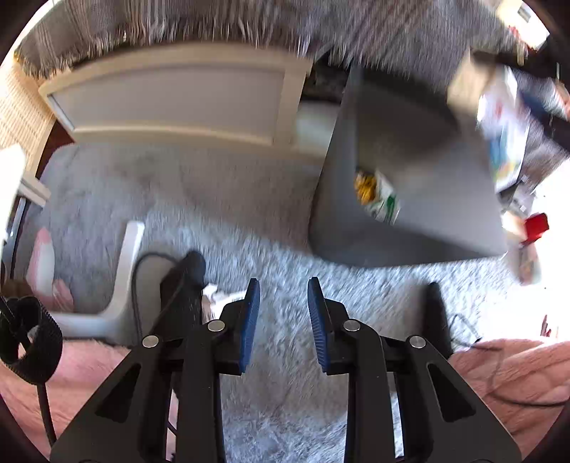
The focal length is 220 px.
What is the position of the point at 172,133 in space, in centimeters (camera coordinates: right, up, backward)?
(-21.2, 18.2, -34.7)

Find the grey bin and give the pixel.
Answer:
(427,221)

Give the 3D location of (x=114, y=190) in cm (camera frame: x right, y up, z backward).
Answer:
(-33.2, 7.8, -32.8)

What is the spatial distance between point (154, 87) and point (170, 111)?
60 millimetres

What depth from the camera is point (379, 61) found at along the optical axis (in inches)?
6.32

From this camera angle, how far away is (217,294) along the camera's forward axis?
0.974ft

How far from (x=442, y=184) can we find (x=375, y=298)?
22.0 centimetres

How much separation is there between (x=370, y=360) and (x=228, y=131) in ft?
1.245

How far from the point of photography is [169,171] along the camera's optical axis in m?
0.353

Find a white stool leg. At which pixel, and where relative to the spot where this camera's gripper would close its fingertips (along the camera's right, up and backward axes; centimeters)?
[124, 278], offset (-26.8, -4.6, -15.8)

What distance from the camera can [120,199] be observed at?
0.326 metres

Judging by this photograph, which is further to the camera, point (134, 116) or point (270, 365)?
point (134, 116)

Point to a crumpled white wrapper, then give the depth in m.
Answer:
(213, 295), 0.292 m

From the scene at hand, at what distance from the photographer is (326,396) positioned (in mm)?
277

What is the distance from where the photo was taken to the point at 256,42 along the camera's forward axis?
0.535ft

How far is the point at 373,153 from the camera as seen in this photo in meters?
0.317

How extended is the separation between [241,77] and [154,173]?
0.238m

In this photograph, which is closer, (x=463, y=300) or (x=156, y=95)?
(x=156, y=95)

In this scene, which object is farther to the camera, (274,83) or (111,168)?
(111,168)

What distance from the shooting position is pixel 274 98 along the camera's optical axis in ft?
0.873
